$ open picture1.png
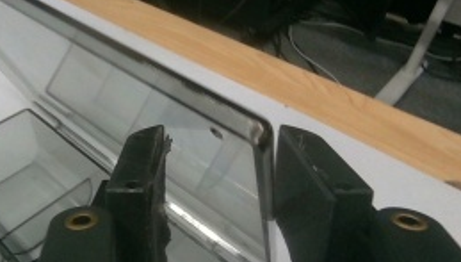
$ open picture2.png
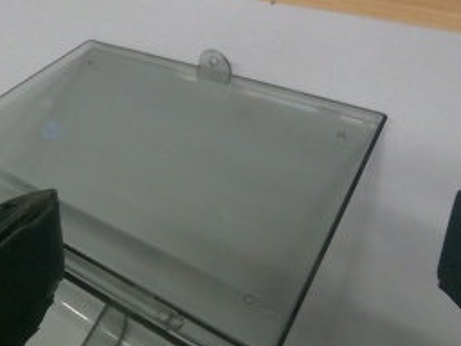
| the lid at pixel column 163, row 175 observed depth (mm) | 190 |
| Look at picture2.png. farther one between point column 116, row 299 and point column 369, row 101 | point column 369, row 101 |
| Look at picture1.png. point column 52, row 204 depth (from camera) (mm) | 207 |
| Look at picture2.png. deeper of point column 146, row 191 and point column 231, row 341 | point column 146, row 191 |
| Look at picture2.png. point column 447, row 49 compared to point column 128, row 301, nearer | point column 128, row 301 |
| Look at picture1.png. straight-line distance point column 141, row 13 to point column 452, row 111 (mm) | 1378 |
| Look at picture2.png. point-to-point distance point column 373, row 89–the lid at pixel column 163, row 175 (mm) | 110 |
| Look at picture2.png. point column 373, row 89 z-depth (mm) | 194 |
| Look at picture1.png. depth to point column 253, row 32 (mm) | 1718 |
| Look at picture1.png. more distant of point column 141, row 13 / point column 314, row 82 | point column 141, row 13 |
